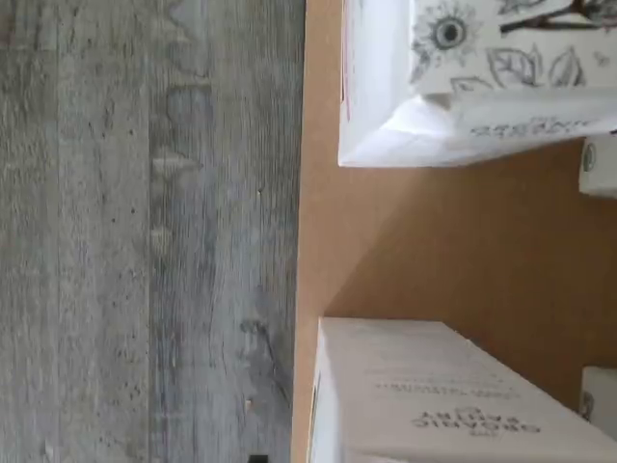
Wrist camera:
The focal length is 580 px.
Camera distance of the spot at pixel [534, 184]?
~30.3 cm
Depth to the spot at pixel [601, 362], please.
~30.7 cm
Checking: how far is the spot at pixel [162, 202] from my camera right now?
~36.6 cm
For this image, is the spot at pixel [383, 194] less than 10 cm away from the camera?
No
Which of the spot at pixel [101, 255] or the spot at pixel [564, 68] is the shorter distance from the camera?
The spot at pixel [564, 68]
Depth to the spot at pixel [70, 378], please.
~36.8 cm
